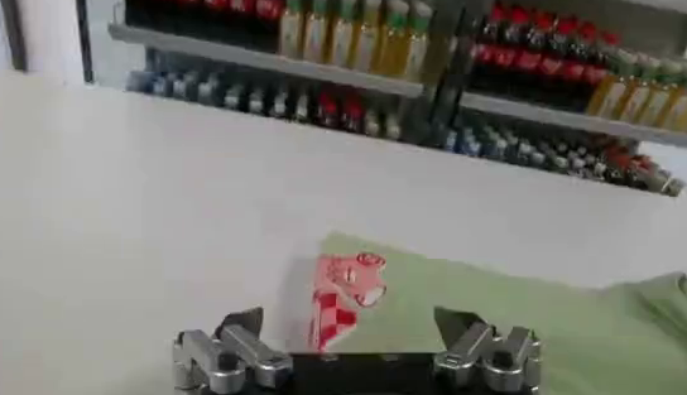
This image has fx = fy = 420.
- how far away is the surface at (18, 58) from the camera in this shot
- 1.709 m.
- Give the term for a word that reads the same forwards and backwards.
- A palindrome
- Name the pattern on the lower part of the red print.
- Red and pale checks
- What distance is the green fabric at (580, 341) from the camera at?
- 0.295 m.
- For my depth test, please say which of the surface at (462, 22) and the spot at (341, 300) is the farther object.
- The surface at (462, 22).
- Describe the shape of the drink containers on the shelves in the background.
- They are tall, upright bottles that narrow to a capped neck.
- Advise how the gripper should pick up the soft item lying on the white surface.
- Pinch a fold or edge of the fabric gently between the fingers and lift it slowly so it doesn't drag.
